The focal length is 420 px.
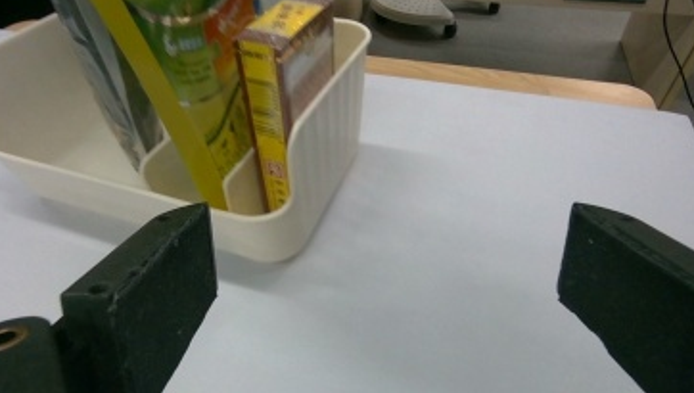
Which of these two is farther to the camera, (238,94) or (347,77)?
(347,77)

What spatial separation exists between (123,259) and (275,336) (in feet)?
0.51

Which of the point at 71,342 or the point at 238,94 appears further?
the point at 238,94

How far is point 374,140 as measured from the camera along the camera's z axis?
0.32 meters

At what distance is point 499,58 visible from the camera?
63.95 inches

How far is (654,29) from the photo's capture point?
1362 mm

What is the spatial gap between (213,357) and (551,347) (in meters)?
0.17

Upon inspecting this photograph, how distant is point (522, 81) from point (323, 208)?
27.4 cm

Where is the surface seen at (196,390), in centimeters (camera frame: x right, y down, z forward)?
(-7.1, 9.1, 19.6)

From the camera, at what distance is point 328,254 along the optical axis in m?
0.25

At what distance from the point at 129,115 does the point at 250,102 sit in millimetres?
66

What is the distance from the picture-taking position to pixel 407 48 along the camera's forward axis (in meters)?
1.72

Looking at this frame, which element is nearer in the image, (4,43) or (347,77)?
(347,77)

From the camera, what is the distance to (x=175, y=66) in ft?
0.51

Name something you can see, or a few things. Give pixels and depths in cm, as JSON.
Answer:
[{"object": "small yellow box", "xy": [282, 81], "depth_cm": 18.1}]

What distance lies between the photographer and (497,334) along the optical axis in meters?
0.21

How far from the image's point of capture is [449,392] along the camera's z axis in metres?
0.19

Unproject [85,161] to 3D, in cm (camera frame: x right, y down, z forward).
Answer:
(-19.9, -2.6, 31.7)
